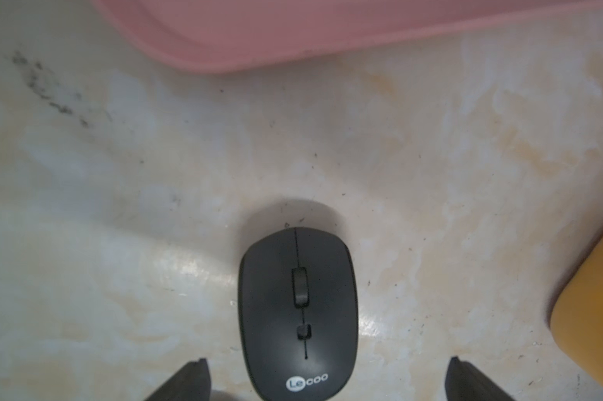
Ignoring sideways offset, the black mouse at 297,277 is ahead of the fingertips along the gripper's axis by 1.2in.
To point straight at the black mouse, the robot's hand shifts in its camera picture up.
For the fingers to line up with the black mouse, the hand should shift 0.4in to the left.
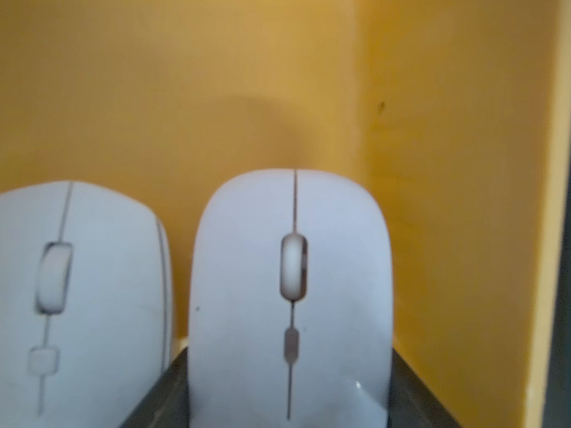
To point straight at the white mouse at 292,298, the robot's hand shifts in its camera picture up.
